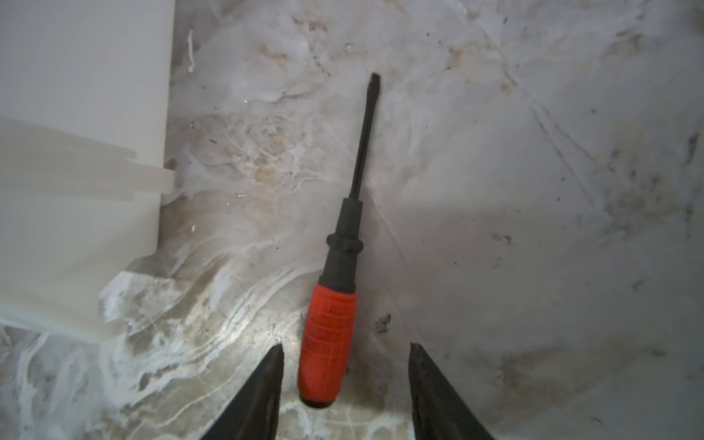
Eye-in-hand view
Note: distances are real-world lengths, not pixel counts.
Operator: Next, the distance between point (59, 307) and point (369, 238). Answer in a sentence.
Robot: The distance is about 10.5 cm.
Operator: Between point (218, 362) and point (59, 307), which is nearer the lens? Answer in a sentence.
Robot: Point (59, 307) is closer.
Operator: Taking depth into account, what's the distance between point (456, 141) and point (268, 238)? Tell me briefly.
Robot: Around 8.9 cm, point to point.
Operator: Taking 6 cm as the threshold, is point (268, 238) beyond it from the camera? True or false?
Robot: true
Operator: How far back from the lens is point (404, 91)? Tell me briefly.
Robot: Approximately 10.3 cm.
